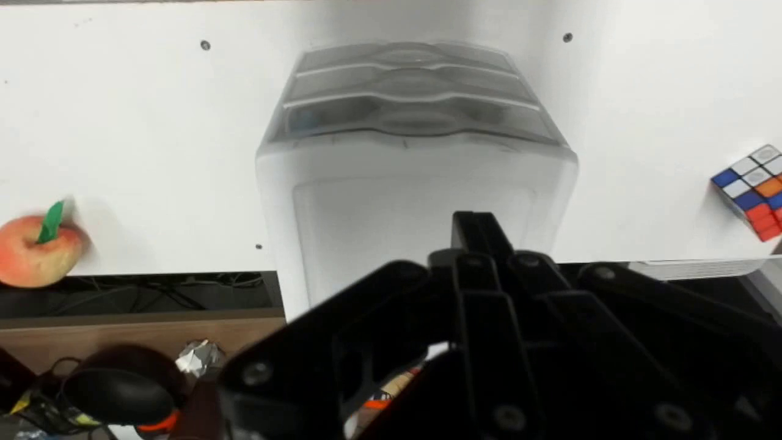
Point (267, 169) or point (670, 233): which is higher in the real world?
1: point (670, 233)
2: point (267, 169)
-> 2
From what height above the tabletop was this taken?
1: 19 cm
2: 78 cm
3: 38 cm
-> 3
